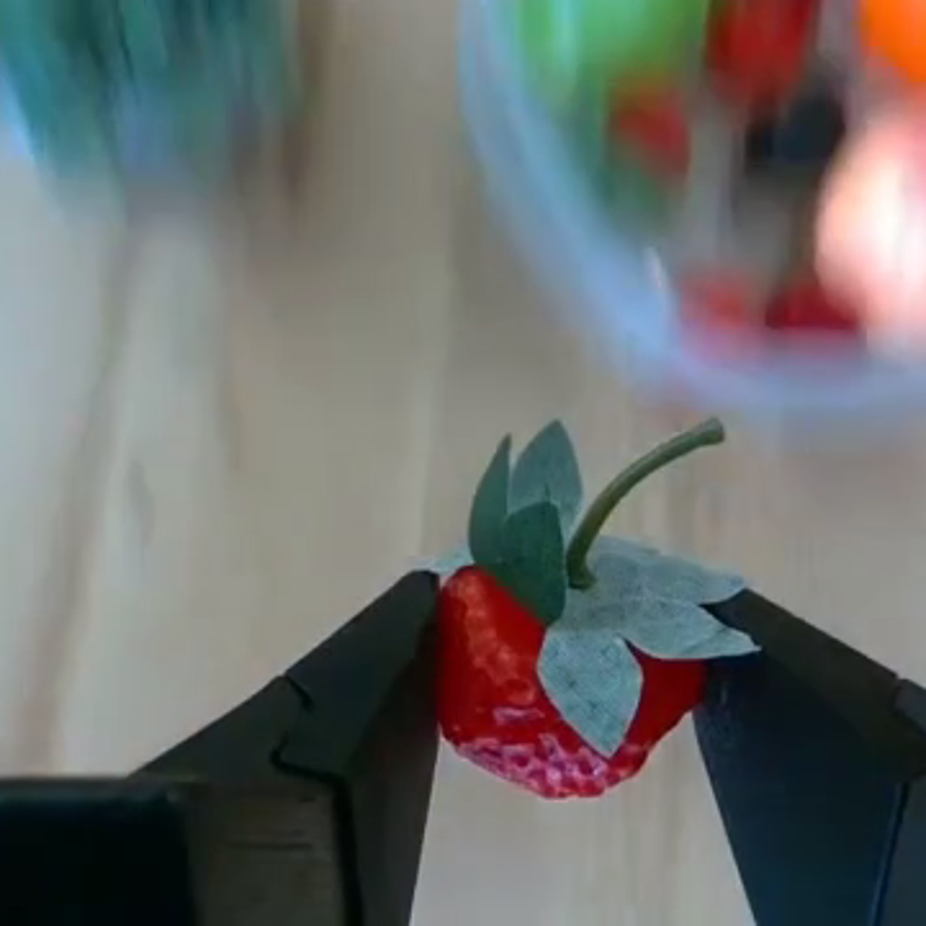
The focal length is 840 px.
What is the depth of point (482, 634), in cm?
9.4
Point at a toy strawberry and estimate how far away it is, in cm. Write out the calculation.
Position in the image: (580, 628)
Edges: (439, 611), (704, 607)
Size in pixels = √((704 − 439)² + (611 − 607)²) = 265 px
Physical size ≈ 3.0 cm
Depth = focal length × physical size ÷ size in pixels = 840 × 3.0 ÷ 265 = 9.5 cm
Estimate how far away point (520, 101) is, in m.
0.234
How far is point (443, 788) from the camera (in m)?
0.212
